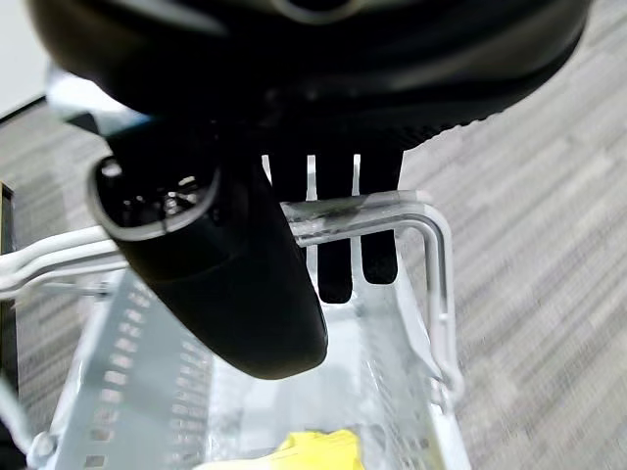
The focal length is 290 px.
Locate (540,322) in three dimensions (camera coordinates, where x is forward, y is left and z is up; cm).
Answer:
(58.2, -44.7, -15.4)

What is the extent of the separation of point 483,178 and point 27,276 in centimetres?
92.8

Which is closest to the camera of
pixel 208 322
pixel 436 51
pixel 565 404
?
pixel 436 51

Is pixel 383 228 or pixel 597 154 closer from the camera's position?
pixel 383 228

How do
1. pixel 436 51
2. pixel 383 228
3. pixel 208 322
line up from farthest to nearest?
pixel 383 228 > pixel 208 322 > pixel 436 51

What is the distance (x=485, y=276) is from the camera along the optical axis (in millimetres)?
658

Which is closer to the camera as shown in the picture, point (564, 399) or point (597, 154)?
point (564, 399)

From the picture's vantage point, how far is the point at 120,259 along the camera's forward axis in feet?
0.35

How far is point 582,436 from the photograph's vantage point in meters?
0.48

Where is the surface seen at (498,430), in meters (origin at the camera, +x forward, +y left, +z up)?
(0.504, -0.316, -0.318)

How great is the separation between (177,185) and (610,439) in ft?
2.39

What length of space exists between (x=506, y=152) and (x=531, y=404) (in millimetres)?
664

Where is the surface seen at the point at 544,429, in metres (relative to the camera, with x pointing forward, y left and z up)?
(0.493, -0.388, -0.311)

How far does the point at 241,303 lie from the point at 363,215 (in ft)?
0.16

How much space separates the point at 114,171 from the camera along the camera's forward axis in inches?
2.30

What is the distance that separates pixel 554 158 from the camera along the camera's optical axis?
802mm

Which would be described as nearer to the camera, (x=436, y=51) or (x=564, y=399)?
(x=436, y=51)

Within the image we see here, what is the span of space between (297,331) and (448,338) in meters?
0.08

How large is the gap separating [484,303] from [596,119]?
0.70 meters

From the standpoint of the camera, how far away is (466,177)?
2.721ft

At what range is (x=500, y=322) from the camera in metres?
0.60

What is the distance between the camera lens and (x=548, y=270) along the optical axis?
635mm

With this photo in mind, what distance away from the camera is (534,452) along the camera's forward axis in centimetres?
47.9
